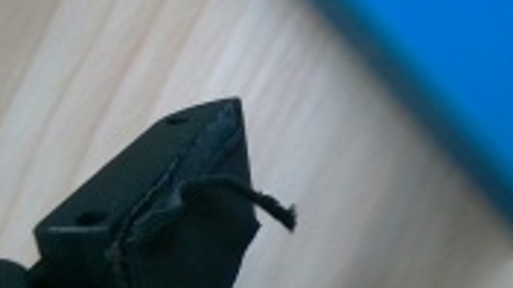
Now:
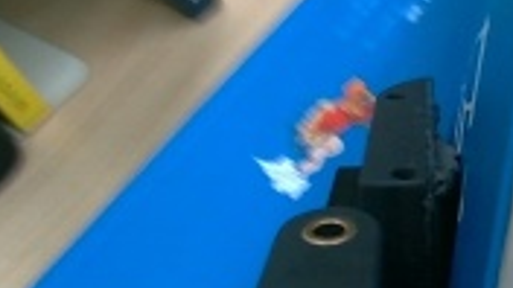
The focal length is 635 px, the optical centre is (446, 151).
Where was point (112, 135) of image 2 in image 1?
out of view
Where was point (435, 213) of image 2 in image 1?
on the gripper
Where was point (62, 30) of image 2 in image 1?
out of view
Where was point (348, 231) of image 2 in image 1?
on the gripper
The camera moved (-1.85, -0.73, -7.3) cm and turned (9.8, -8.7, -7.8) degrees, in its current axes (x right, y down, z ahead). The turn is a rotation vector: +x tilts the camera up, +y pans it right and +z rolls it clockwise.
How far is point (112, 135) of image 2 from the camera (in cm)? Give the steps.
Match in image 1: out of view, so can't triangulate
Depth by eye ≈ 24.6 cm
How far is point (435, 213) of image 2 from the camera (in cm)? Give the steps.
Match in image 1: it moves with the camera, so can't triangulate
Depth by eye ≈ 8.7 cm
